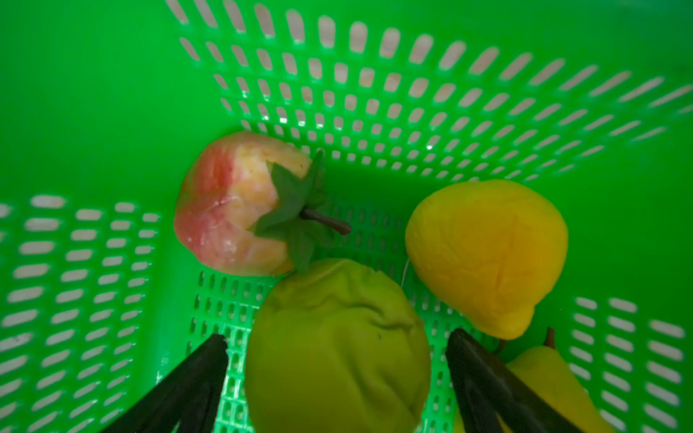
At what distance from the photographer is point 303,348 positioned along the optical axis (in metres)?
0.070

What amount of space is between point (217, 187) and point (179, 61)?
1.45 inches

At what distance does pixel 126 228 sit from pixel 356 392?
0.111m

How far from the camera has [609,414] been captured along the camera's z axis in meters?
0.099

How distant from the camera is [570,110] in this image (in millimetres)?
65

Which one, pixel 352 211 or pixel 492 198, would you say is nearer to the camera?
pixel 492 198

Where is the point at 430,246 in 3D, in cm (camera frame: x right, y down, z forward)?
(3.5, 1.4, 9.0)

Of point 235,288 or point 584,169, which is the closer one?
point 584,169

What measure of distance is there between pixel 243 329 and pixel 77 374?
6.2 centimetres

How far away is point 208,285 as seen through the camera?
130mm

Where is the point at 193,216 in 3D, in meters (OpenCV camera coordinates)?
(-0.051, 0.004, 0.086)

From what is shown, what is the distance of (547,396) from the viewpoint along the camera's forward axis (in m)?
0.094

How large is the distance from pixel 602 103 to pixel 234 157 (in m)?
0.105

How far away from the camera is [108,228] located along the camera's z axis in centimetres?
9.9

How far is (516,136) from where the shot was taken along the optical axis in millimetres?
79

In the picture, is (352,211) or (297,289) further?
(352,211)

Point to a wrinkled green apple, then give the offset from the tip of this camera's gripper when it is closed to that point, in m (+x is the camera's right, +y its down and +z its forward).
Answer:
[329,318], offset (-0.001, -0.018, -0.019)

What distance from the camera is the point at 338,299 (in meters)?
0.082
